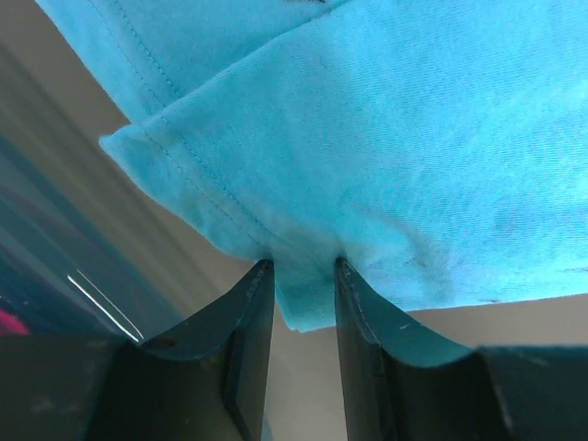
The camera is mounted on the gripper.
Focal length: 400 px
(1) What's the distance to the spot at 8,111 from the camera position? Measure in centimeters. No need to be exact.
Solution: Around 15 centimeters.
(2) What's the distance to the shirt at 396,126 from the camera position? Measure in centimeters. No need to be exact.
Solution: Around 11 centimeters.
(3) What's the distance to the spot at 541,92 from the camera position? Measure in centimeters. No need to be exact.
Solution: Around 10 centimeters.
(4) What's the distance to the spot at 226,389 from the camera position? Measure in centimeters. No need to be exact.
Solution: Around 6 centimeters.
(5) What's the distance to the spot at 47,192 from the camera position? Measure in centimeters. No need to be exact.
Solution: Around 17 centimeters.
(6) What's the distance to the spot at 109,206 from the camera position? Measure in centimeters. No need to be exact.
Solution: Around 17 centimeters.
